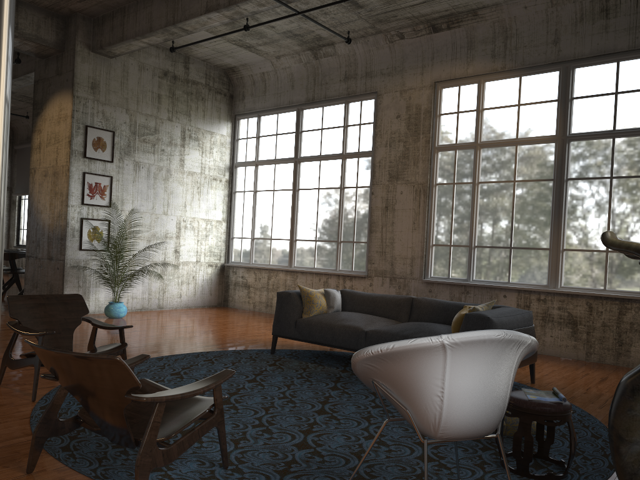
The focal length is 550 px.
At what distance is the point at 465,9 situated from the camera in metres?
8.66

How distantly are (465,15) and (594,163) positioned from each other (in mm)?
3128

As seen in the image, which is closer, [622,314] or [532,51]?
[622,314]

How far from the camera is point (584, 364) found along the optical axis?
7566mm

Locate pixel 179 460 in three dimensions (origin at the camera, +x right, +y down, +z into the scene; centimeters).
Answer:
(-88, 126, 344)

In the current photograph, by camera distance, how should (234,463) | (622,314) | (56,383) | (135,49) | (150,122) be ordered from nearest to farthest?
1. (234,463)
2. (56,383)
3. (622,314)
4. (135,49)
5. (150,122)

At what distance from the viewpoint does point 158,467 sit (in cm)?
285

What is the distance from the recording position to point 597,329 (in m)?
7.78

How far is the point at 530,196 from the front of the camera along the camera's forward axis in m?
8.47

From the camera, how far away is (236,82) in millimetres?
12391

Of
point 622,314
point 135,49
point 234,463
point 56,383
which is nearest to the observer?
point 234,463

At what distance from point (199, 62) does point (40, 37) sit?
3.18 metres

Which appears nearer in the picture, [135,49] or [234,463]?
[234,463]

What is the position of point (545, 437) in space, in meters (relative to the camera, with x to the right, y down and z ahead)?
(1.74, 1.39, 4.29)

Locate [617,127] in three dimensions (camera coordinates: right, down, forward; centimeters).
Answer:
(417, -183, 775)

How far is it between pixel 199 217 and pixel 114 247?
2570mm

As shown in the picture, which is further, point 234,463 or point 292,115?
point 292,115

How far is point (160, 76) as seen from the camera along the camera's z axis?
11.0 metres

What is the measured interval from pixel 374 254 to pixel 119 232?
4.51 m

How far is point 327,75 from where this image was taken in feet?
35.7

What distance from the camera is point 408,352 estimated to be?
2518 millimetres

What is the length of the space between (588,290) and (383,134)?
4.37 metres

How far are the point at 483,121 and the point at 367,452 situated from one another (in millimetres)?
7209
